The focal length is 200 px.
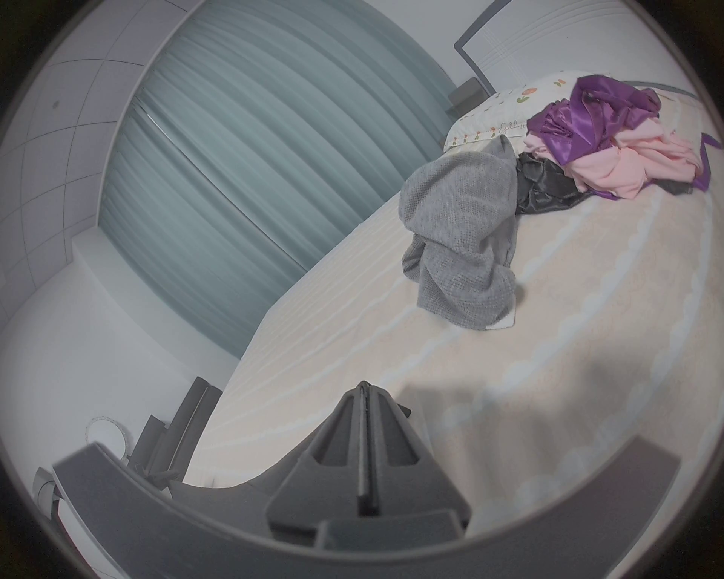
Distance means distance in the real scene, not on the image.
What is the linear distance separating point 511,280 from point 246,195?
158.7 centimetres

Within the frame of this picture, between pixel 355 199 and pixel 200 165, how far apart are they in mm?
1237

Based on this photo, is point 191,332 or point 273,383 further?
point 191,332

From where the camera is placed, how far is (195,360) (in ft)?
5.455

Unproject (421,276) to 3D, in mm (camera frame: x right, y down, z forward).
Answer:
(72, -16, 230)

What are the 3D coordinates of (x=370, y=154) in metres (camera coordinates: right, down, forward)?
(0.060, -0.874, 1.119)

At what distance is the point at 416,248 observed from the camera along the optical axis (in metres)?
0.290

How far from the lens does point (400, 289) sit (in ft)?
1.038

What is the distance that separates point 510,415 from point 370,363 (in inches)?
6.67

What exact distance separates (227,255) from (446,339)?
177.7 cm

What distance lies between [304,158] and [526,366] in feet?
4.745

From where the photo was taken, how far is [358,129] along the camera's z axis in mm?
1029

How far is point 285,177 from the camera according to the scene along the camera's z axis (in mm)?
1167

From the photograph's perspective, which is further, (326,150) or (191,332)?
(191,332)

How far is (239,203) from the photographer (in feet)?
4.041

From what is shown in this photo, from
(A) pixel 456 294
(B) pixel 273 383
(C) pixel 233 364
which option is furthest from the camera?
(C) pixel 233 364

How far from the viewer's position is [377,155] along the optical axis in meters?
1.120

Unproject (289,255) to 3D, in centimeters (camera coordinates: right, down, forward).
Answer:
(-56.7, -26.5, 146.1)

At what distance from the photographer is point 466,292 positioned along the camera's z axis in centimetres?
15.3

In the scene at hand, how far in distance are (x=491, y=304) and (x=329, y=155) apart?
1.349 metres

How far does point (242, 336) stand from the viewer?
1.948 meters

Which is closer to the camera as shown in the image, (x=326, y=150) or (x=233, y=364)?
(x=326, y=150)

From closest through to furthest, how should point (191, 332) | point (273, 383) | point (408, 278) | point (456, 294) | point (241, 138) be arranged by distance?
point (456, 294)
point (408, 278)
point (273, 383)
point (241, 138)
point (191, 332)
